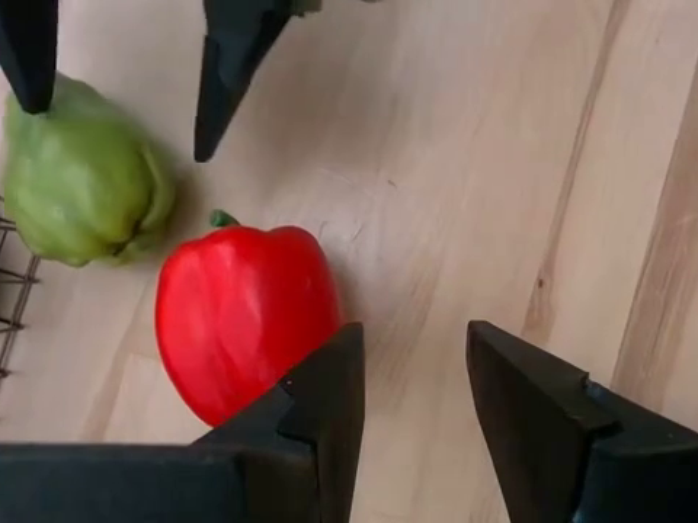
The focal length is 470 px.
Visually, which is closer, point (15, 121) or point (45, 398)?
point (15, 121)

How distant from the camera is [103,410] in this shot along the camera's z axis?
0.811ft

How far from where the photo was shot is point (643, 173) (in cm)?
22.7

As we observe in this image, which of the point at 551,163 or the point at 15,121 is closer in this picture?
the point at 15,121

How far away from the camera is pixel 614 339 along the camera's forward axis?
22.3 centimetres

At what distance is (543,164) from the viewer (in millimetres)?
232

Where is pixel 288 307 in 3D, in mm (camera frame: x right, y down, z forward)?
(-22, 17, 175)

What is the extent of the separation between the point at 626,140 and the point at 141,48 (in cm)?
25.7

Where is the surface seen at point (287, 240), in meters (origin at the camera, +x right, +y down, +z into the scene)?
(-0.024, -0.008, 0.186)

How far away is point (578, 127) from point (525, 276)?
0.080 metres

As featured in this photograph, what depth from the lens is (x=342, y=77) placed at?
0.245 m

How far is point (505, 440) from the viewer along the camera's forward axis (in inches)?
3.35

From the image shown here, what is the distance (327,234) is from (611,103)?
0.157m

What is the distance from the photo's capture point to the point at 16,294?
0.256 m

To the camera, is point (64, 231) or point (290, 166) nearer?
point (64, 231)

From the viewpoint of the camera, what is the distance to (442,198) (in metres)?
0.236

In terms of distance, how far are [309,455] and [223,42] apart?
152 mm

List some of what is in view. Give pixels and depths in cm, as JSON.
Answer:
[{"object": "red pepper", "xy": [242, 313], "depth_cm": 17.2}]
